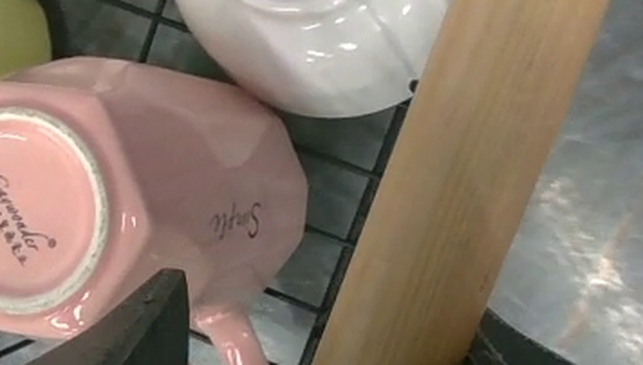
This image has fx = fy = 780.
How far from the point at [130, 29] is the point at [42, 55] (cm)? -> I get 5.4 centimeters.
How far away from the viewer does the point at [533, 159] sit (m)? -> It's about 0.103 meters away.
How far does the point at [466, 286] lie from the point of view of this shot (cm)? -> Roughly 10.4 centimeters from the viewpoint.
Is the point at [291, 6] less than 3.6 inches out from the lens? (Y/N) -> N.
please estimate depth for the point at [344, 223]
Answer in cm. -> 29.9 centimeters or so.
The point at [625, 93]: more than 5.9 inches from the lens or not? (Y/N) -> Y.
